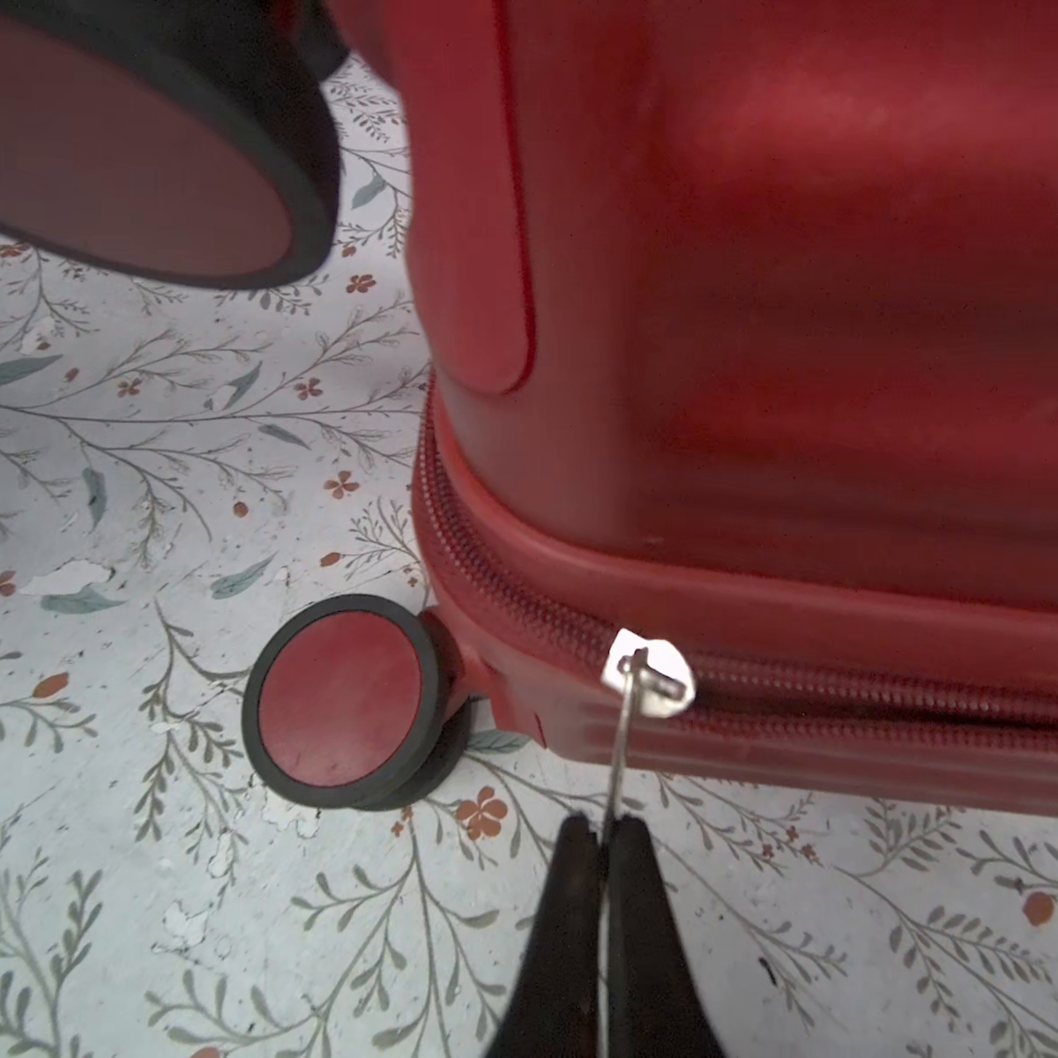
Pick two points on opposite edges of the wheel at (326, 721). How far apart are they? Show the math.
True size ≈ 6.1 cm
Endpoints: (250, 759), (441, 665)
Size in the image = sqrt((441 - 250)^2 + (759 - 665)^2) = 213 px
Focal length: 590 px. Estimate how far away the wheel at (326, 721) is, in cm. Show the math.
Distance from the camera = focal length * true size / size in the image = 590 * 6.1 / 213 = 16.9 cm
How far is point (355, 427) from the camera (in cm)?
28.7
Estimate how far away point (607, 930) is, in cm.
8.0
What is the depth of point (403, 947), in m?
0.18
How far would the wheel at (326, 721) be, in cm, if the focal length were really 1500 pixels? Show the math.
Distance from the camera = focal length * true size / size in the image = 1500 * 6.1 / 213 = 43.0 cm
